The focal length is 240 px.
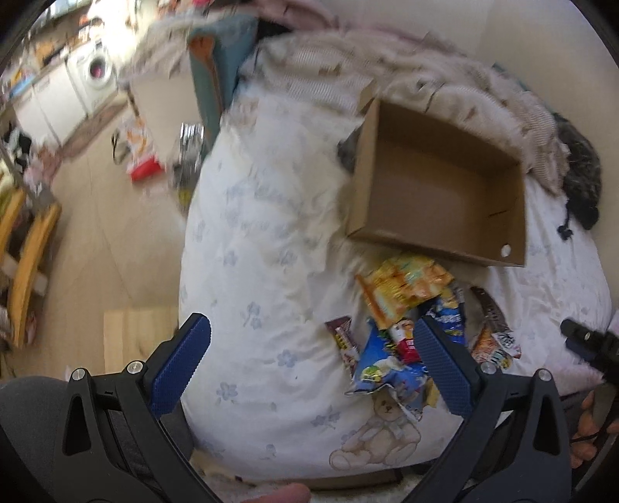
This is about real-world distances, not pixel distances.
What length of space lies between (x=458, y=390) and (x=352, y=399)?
208 millimetres

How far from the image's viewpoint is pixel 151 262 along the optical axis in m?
0.77

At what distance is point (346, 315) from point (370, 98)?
295mm

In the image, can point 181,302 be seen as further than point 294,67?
No

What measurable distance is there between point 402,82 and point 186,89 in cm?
65.7

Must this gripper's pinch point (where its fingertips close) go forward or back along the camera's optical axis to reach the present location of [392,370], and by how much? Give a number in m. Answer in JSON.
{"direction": "forward", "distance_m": 0.068}

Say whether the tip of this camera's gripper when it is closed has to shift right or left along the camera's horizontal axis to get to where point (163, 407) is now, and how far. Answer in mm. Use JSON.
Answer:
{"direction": "left", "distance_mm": 51}

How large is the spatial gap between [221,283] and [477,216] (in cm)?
43.5

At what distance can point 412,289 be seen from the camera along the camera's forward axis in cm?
24.7

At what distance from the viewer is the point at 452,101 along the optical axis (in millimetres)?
432

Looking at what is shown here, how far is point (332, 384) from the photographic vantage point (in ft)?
0.78

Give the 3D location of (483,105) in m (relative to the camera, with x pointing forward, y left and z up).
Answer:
(0.403, -0.437, 0.362)

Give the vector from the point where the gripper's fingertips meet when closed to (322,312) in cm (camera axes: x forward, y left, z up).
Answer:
(14.8, -1.3, -4.2)

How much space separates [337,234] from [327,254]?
0.04m

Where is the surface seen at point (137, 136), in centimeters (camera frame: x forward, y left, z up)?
(87.8, 88.3, 56.9)

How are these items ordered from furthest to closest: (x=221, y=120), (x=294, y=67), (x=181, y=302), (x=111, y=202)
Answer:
(x=111, y=202), (x=294, y=67), (x=221, y=120), (x=181, y=302)

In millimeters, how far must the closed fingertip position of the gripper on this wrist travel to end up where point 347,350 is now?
146

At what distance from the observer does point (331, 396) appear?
229 mm

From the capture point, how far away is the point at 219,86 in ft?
1.36

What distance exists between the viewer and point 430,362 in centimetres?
8.6

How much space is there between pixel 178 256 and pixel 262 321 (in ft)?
2.27

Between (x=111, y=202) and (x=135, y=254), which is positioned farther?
(x=111, y=202)

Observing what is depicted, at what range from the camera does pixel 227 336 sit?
25.2 cm

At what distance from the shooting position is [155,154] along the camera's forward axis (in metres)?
0.84

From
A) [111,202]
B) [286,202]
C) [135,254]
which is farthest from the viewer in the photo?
[111,202]

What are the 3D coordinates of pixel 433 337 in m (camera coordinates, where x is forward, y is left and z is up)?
(0.087, -0.052, -0.038)

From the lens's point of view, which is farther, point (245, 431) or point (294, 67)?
point (294, 67)
